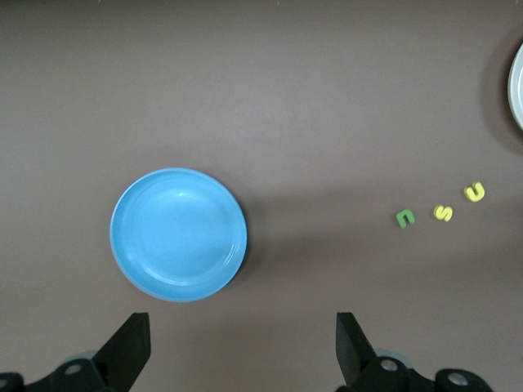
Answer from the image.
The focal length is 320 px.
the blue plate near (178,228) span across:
0.20 m.
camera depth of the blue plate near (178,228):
0.47 m.
